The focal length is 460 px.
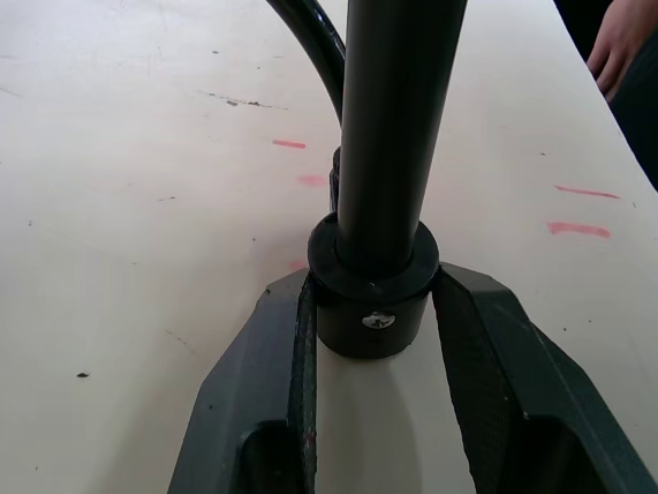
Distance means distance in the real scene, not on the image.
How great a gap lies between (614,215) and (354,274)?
4.26 inches

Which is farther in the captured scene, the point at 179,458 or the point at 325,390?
the point at 325,390

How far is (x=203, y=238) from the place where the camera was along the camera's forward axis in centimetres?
12.5

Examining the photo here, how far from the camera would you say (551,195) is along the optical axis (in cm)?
15.3

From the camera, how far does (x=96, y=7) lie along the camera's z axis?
207 mm

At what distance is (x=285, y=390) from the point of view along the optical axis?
62mm

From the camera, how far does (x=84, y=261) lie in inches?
4.63

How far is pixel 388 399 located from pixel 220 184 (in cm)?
7.9

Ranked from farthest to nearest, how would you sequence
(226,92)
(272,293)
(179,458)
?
(226,92), (272,293), (179,458)

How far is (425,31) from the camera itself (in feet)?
0.195

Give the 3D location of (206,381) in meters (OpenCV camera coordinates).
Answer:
(-0.017, 0.019, 0.066)

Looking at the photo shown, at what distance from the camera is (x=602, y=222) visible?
0.146 m

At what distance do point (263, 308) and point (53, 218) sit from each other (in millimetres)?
83

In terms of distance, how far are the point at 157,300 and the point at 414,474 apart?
0.227 feet

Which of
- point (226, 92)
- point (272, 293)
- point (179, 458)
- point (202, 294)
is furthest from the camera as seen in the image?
point (226, 92)

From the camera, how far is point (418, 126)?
0.225 feet

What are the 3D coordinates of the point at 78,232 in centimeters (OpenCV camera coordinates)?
(-6.7, -0.4, 12.3)

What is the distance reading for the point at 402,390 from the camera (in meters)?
0.103

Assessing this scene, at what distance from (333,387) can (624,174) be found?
135mm

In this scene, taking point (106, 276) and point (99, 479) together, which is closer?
point (99, 479)

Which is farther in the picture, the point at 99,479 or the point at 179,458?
the point at 99,479

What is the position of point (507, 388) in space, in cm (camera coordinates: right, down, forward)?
(2.4, 1.9, 6.2)
